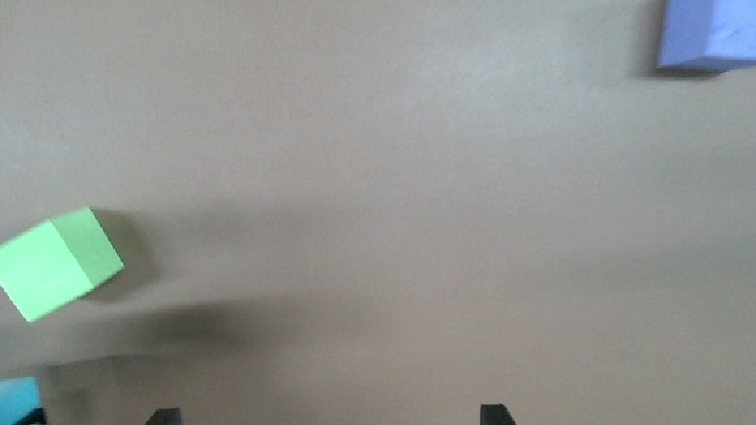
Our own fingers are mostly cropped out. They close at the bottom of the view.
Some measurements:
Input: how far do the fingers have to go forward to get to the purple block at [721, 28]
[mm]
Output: The fingertips would draw even with the purple block at [721, 28] after a forward move of 212 millimeters.
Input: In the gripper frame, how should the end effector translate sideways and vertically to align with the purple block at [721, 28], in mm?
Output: The alignment correction needed for the purple block at [721, 28] in the end effector's frame is 265 millimeters right and 179 millimeters up.
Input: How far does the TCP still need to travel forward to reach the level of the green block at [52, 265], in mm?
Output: The gripper's remaining advance to be level with the green block at [52, 265] is 215 millimeters.
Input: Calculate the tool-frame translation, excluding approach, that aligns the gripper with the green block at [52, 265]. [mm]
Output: The planar move that aligns the end effector with the green block at [52, 265] is 222 millimeters left and 8 millimeters up.
